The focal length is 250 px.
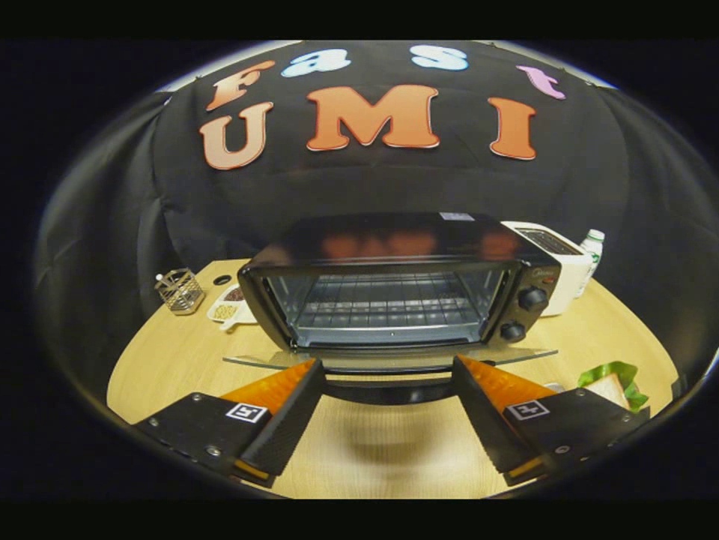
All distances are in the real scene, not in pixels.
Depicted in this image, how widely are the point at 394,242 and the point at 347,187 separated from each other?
471 millimetres

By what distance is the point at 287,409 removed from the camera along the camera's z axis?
0.286 ft

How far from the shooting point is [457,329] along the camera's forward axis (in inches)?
13.03

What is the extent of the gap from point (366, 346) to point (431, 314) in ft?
0.394

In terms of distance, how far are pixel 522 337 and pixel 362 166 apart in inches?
24.00

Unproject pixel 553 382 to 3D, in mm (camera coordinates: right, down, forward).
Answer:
(271, 184, 231)

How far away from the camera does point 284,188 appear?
701 millimetres

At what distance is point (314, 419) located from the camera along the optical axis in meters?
0.253

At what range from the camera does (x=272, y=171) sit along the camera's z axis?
668 millimetres

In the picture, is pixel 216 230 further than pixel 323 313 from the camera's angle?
Yes

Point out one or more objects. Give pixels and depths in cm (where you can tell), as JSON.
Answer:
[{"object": "white dish", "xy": [231, 307], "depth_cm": 48.9}, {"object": "dark door handle", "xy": [389, 390]}, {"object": "clear bottle", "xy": [591, 251]}, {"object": "small wire basket", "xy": [180, 291]}, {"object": "wire rack", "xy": [390, 289]}, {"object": "white pop-up toaster", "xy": [564, 284], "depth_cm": 30.3}]

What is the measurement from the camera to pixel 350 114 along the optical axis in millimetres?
535

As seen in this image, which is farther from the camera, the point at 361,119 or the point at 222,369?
the point at 361,119

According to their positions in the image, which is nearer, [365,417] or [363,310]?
[365,417]

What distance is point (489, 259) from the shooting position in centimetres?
22.0

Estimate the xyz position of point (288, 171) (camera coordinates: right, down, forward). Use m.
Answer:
(-0.220, -0.338, 0.664)

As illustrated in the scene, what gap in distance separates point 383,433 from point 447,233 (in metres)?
0.296

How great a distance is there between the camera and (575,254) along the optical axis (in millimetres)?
298
